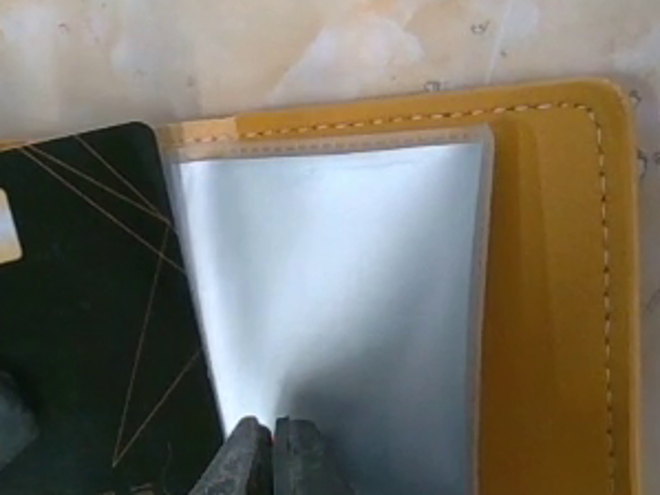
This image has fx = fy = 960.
3D distance between the spot at pixel (522,67) and the spot at pixel (54,467)	0.100 m
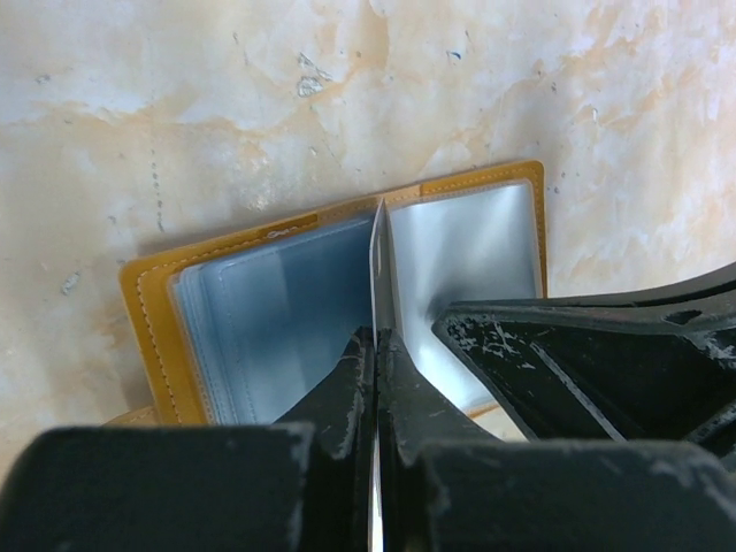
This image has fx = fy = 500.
3D distance between the spot at pixel (625,212) and the spot at pixel (332,183)	0.165 m
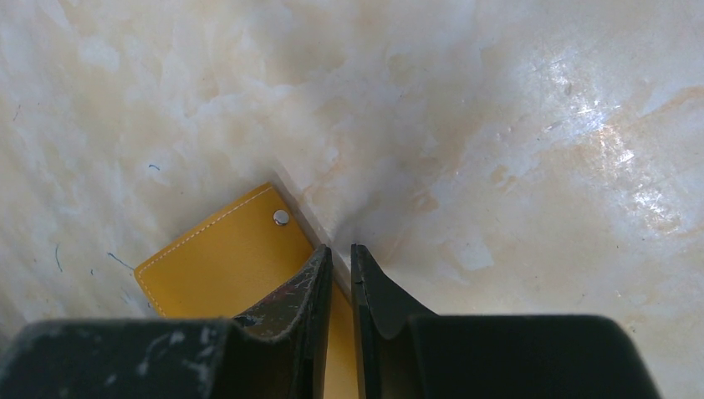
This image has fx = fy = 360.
3D distance between the spot at pixel (84,189) and the spot at pixel (650,59)	0.254 m
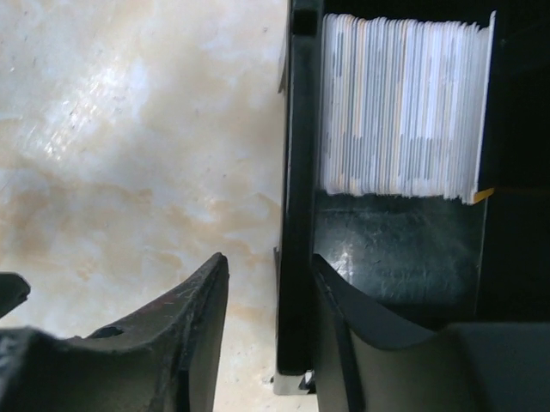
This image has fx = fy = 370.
3D distance between the spot at pixel (344,386) and the spot at pixel (160,396)	0.035 m
